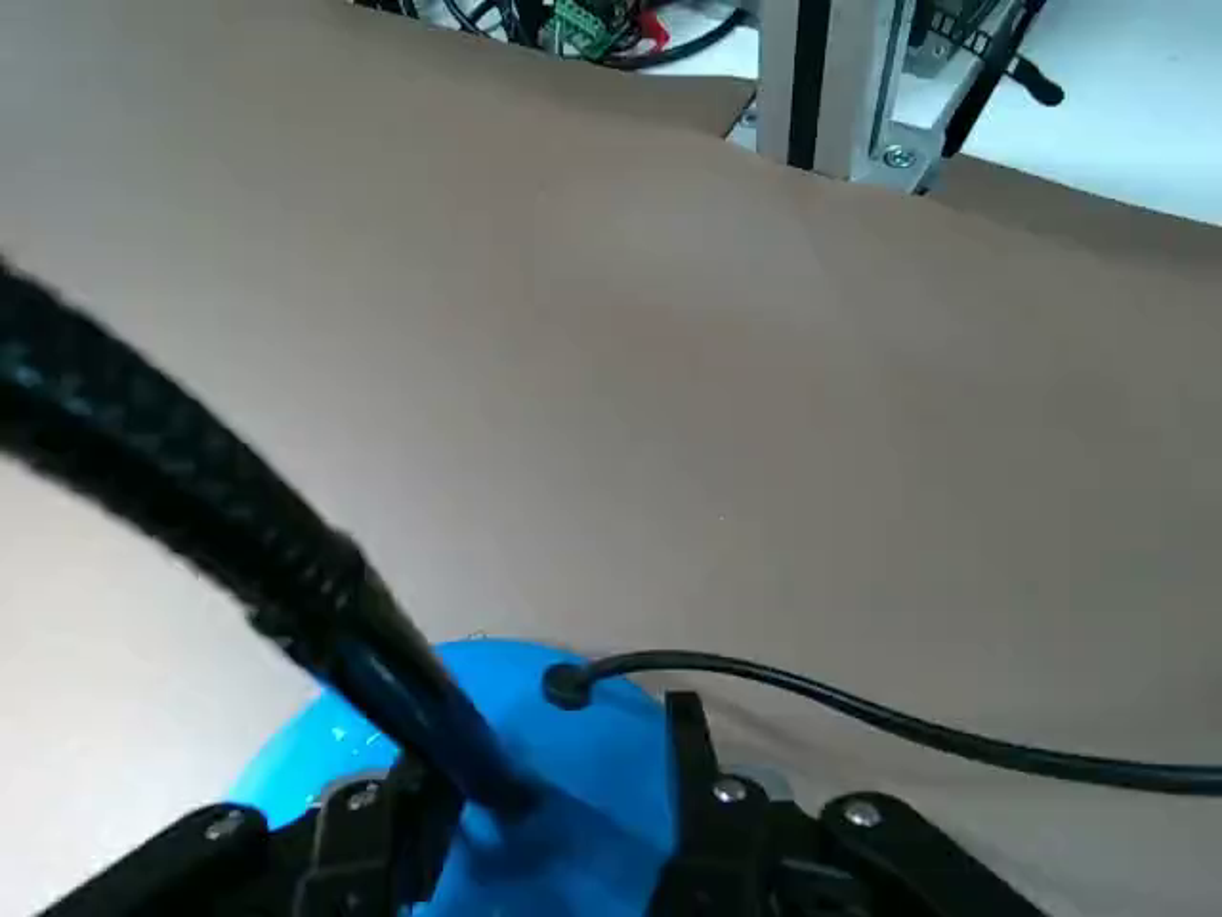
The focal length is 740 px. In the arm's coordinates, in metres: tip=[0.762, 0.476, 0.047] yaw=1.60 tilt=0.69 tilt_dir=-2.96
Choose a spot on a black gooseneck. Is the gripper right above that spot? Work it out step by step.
Black gooseneck: at (392, 652)
Going straight down, the gripper lands at: (588, 740)
Offset right in the picture ≈ -0.003 m
Offset up in the picture ≈ -0.013 m (measured in the arm's xy plane; from this camera angle, the point appears above the landing spot)
Picture right, in the arm's axes = (cos(yaw), sin(yaw)) = (cos(1.60), sin(1.60)) = (-0.029, 1.000)
Picture up, in the arm's axes = (-sin(yaw), cos(yaw)) = (-1.000, -0.029)
Move = offset right × picture right + offset up × picture up = -0.003 × (-0.029, 1.000) + (-0.013) × (-1.000, -0.029) = (0.013, -0.003) m
New position = tip + move = (0.762, 0.476) + (0.013, -0.003) = (0.775, 0.473) m
Length of the move = √(0.013² + (-0.003)²) = 0.013 m
Lined up (within 0.02 m)? 0.013 < 0.02, so yes
